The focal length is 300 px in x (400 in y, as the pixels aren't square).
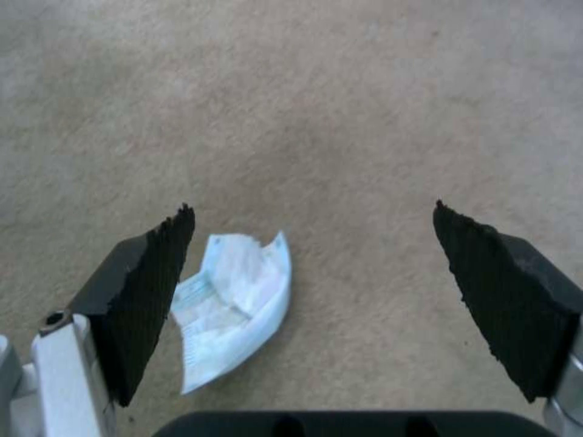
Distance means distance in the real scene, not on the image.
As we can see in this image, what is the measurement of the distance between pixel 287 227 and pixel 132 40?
1.425ft

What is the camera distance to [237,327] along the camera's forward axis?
239 mm

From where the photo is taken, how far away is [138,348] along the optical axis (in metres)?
0.084

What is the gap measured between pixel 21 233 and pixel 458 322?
1.451 feet

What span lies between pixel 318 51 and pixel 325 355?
16.11 inches

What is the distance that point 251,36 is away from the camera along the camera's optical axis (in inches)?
21.48

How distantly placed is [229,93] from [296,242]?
236 mm

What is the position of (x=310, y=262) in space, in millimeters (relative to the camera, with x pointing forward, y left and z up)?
(297, -18, -34)

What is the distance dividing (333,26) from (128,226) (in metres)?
0.459

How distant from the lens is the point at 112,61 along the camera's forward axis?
1.613 feet

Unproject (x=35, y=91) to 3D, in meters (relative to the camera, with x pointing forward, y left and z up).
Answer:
(0.445, 0.389, 0.143)

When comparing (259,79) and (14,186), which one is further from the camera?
(259,79)

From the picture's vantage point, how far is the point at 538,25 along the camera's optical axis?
23.27 inches

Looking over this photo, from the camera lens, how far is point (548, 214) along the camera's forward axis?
33.5 centimetres

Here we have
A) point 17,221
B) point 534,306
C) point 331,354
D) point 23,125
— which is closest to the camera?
point 534,306

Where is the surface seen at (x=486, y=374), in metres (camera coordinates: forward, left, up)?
(0.244, -0.160, -0.097)

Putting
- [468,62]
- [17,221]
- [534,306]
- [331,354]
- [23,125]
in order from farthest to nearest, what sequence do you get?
[468,62], [23,125], [17,221], [331,354], [534,306]

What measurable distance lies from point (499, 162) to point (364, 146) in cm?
17.2

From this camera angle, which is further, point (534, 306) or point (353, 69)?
point (353, 69)

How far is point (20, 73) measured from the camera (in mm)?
468

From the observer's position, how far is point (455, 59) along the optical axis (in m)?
0.514

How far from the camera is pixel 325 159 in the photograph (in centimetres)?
37.6

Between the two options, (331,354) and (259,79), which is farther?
(259,79)
